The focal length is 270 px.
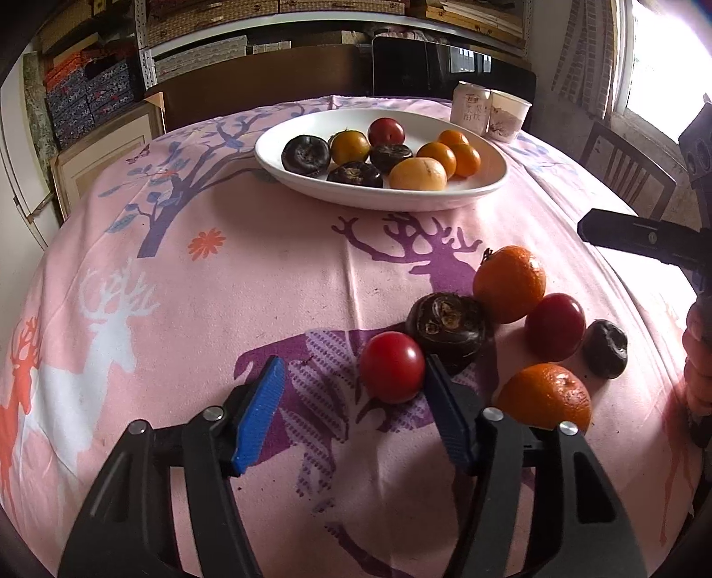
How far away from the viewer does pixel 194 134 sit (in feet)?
1.201

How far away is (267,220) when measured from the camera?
7.91 inches

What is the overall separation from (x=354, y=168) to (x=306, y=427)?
0.587 feet

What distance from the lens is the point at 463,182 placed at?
234mm

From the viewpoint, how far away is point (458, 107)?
34.2 centimetres

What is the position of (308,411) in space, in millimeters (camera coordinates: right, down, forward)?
(-20, 54, 116)

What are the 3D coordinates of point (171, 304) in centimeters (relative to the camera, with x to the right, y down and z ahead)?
(-11.8, 0.8, 15.1)

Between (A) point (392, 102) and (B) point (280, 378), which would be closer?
(B) point (280, 378)

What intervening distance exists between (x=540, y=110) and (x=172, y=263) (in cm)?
181.4

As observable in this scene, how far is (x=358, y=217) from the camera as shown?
7.98 inches

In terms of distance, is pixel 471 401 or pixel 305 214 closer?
pixel 471 401

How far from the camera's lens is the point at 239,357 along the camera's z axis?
13.2cm

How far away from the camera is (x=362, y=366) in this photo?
0.365 feet

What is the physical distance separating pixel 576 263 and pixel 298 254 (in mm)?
234

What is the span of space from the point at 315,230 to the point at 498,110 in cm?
38.6

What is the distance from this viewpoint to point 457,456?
67mm

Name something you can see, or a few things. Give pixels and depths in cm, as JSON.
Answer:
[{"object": "worktop", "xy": [267, 283], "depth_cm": 16.2}, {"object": "red fruit", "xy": [392, 367], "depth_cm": 10.3}]

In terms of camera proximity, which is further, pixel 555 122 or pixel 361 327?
pixel 555 122
